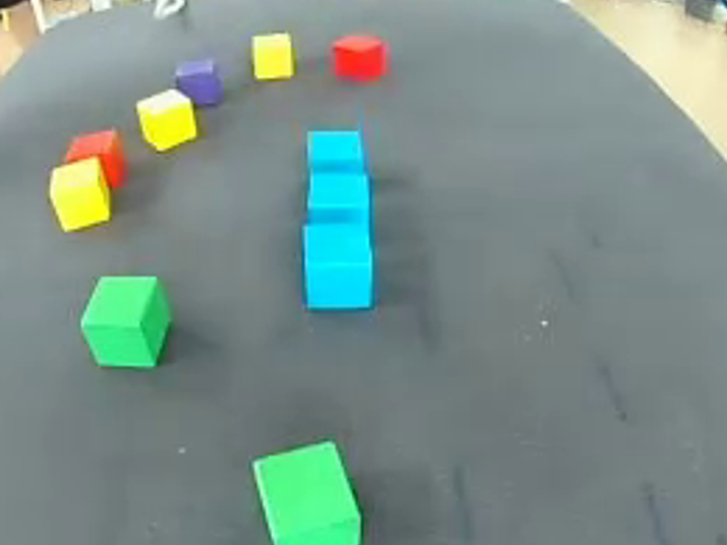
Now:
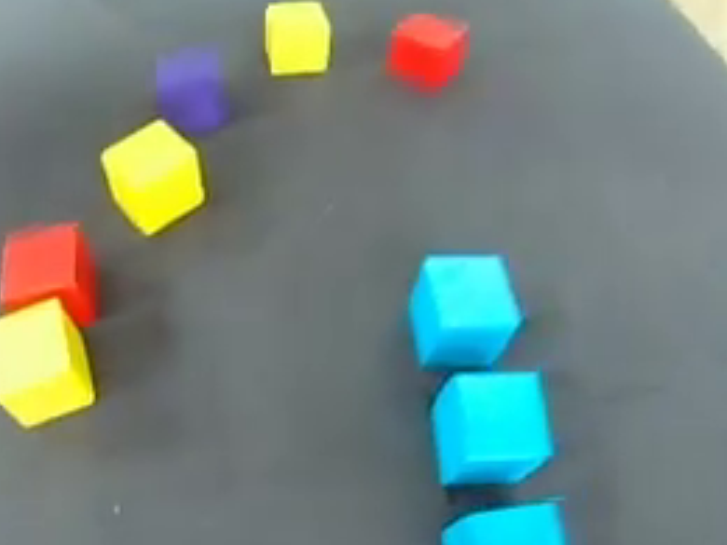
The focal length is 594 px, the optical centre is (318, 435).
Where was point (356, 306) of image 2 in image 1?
[277, 176]
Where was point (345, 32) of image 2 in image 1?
[315, 55]
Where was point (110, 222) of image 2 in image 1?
[136, 141]
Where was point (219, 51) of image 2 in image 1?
[219, 60]
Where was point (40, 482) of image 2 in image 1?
[64, 255]
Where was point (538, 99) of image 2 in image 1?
[444, 84]
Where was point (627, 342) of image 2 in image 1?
[473, 196]
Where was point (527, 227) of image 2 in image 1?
[408, 143]
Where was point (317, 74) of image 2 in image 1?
[287, 78]
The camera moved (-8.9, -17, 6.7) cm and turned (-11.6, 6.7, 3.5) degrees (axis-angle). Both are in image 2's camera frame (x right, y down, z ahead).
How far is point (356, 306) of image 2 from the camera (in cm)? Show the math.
Same point in image 1: (277, 176)
Lens distortion: too large to triangulate
Depth ≈ 22.8 cm
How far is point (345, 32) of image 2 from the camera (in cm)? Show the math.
Same point in image 1: (315, 55)
Lens distortion: too large to triangulate
Depth ≈ 29.5 cm
